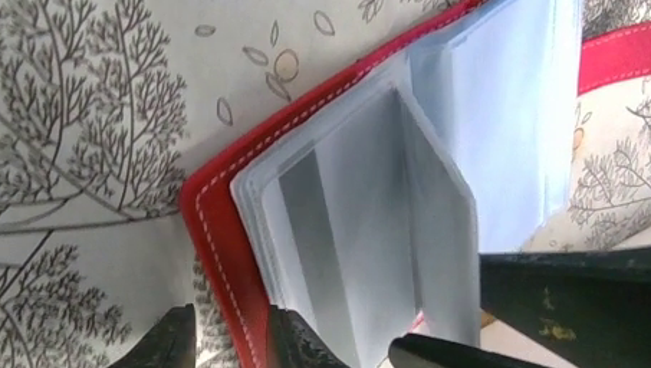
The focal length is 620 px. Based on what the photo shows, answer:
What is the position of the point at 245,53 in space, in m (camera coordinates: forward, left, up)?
(0.137, 0.018, 0.028)

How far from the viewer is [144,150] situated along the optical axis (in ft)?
0.412

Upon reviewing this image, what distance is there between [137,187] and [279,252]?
0.125 ft

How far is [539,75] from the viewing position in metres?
0.211

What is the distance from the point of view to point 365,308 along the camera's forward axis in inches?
6.98

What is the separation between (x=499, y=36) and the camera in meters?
0.186

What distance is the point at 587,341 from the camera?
152mm

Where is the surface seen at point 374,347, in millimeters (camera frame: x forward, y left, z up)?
(186, -14, -49)

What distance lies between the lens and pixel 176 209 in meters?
0.135

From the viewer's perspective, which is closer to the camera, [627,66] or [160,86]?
[160,86]

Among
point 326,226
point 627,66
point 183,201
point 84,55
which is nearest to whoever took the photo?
point 84,55

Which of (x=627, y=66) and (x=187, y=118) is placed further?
(x=627, y=66)

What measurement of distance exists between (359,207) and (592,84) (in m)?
0.129

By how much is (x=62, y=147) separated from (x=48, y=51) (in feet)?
0.058

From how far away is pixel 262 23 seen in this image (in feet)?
0.452

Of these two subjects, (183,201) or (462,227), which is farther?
(462,227)

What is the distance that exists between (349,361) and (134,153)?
0.304 feet

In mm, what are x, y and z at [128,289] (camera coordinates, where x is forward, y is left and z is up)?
(133, 44, -23)

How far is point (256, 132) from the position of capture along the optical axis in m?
0.141

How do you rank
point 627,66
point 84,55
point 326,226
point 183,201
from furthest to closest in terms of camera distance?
point 627,66
point 326,226
point 183,201
point 84,55

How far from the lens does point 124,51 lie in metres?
0.116

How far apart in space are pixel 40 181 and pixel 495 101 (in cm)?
13.4

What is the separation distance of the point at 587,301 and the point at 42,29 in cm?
12.7
